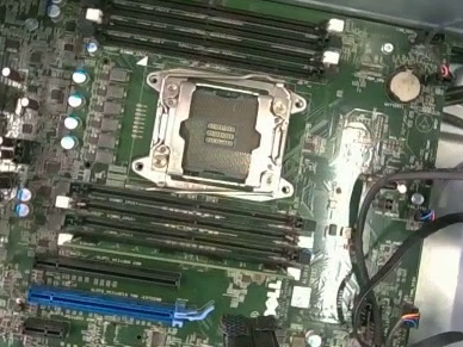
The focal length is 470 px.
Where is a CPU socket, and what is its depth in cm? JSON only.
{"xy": [218, 140], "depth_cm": 30.2}
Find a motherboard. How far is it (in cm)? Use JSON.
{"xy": [178, 141], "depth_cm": 29.5}
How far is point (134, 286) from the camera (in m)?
0.30
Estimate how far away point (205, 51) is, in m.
0.30
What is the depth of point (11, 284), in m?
0.29
